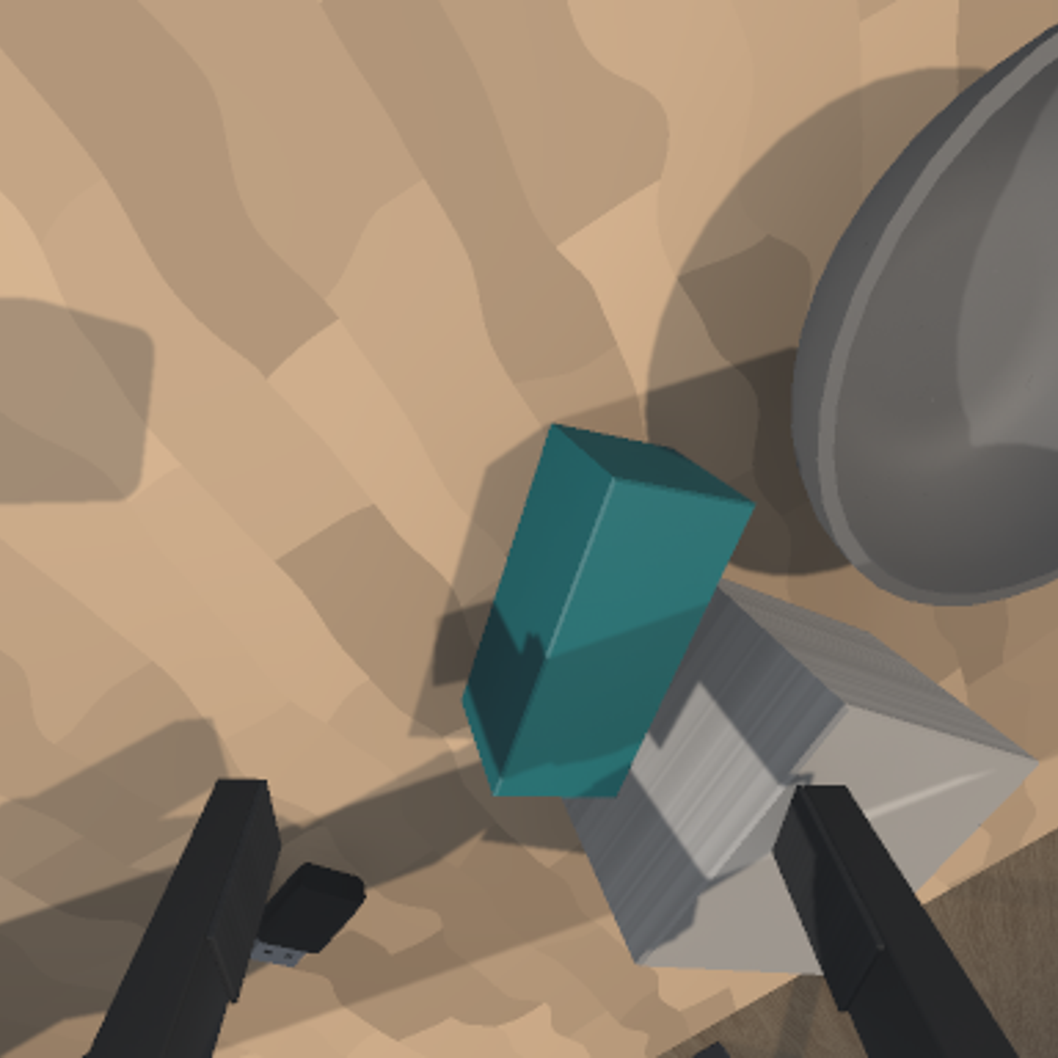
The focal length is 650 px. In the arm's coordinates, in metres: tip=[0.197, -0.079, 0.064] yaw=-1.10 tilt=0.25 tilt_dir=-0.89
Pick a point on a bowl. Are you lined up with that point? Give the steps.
Bowl: at (1004, 326)
Where the gripper would land: (512, 774)
Gap right in the image ≈ 0.115 m
Gap up in the image ≈ 0.077 m
Image right, in the arm's axes = (cos(yaw), sin(yaw)) = (cos(-1.10), sin(-1.10)) = (0.454, -0.891)
Image up, in the arm's axes = (-sin(yaw), cos(yaw)) = (0.891, 0.454)
Move = gap right × image right + gap up × image up = 0.115 × (0.454, -0.891) + 0.077 × (0.891, 0.454) = (0.121, -0.068) m
New position = tip + move = (0.197, -0.079) + (0.121, -0.068) = (0.318, -0.147) m
Distance to move = √(0.121² + (-0.068)²) = 0.139 m
Lined up (within 0.02 m)? 0.139 ≥ 0.02, so no
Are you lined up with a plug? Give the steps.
Plug: at (307, 913)
Where the gripper would land: (512, 774)
Gap right in the image ≈ -0.046 m
Gap up in the image ≈ -0.061 m
Image right, in the arm's axes = (cos(yaw), sin(yaw)) = (cos(-1.10), sin(-1.10)) = (0.454, -0.891)
Image up, in the arm's axes = (-sin(yaw), cos(yaw)) = (0.891, 0.454)
Move = gap right × image right + gap up × image up = -0.046 × (0.454, -0.891) + (-0.061) × (0.891, 0.454) = (-0.075, 0.013) m
New position = tip + move = (0.197, -0.079) + (-0.075, 0.013) = (0.122, -0.066) m
Distance to move = √((-0.075)² + 0.013²) = 0.076 m
Lined up (within 0.02 m)? 0.076 ≥ 0.02, so no
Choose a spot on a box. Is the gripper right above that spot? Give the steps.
Box: at (748, 764)
Where the gripper would land: (512, 774)
Gap right in the image ≈ 0.045 m
Gap up in the image ≈ 0.003 m
Image right, in the arm's axes = (cos(yaw), sin(yaw)) = (cos(-1.10), sin(-1.10)) = (0.454, -0.891)
Image up, in the arm's axes = (-sin(yaw), cos(yaw)) = (0.891, 0.454)
Move = gap right × image right + gap up × image up = 0.045 × (0.454, -0.891) + 0.003 × (0.891, 0.454) = (0.023, -0.039) m
New position = tip + move = (0.197, -0.079) + (0.023, -0.039) = (0.220, -0.118) m
Distance to move = √(0.023² + (-0.039)²) = 0.045 m
Lined up (within 0.02 m)? 0.045 ≥ 0.02, so no
